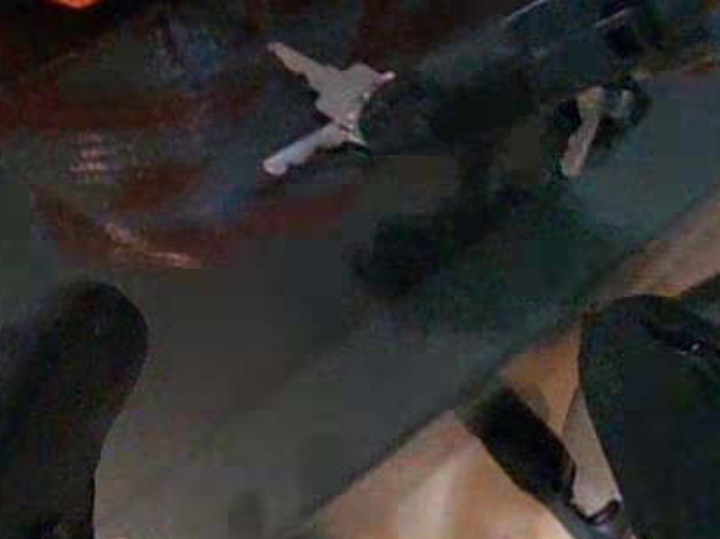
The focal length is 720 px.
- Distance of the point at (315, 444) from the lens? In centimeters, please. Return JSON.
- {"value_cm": 24}
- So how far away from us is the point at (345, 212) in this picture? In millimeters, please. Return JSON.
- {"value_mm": 263}
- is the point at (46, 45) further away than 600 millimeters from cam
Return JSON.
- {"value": false}
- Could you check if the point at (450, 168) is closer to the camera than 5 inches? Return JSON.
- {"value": false}
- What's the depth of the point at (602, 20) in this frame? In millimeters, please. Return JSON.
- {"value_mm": 184}
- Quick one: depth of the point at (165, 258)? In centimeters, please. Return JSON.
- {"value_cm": 26}
